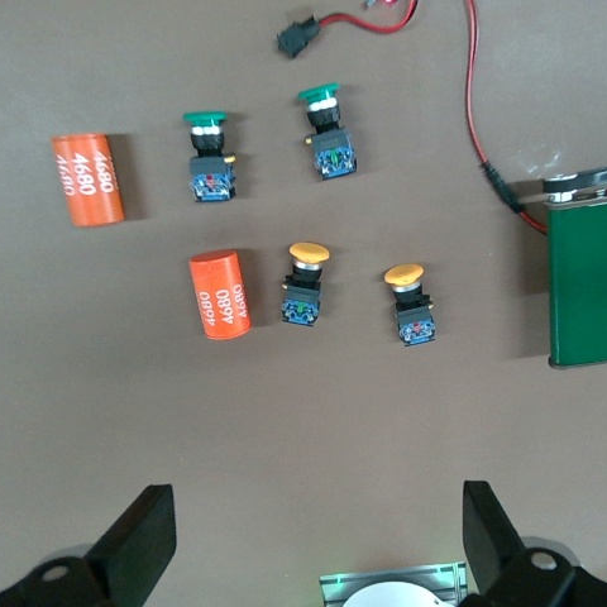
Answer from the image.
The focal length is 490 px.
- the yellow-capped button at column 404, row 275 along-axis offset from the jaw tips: 324 mm
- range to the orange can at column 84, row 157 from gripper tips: 401 mm
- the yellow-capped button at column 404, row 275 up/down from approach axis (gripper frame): up: 67 mm
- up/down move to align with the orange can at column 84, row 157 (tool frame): up: 172 mm
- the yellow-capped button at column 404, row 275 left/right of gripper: right
